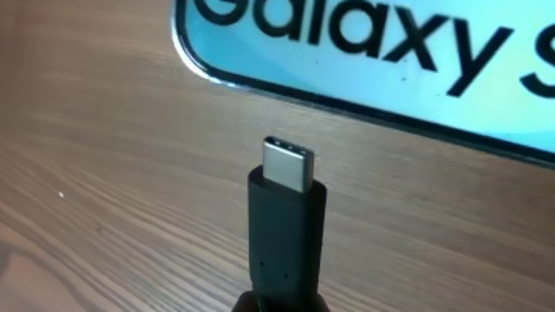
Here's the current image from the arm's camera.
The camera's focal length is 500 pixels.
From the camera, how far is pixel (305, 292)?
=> It's about 8.6 cm away.
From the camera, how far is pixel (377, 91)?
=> It's about 6.5 cm away.
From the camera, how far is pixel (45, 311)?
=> It's about 51.1 cm away.
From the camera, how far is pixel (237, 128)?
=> It's about 39.5 cm away.
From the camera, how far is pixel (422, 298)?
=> It's about 31.1 cm away.
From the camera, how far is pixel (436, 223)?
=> It's about 30.9 cm away.
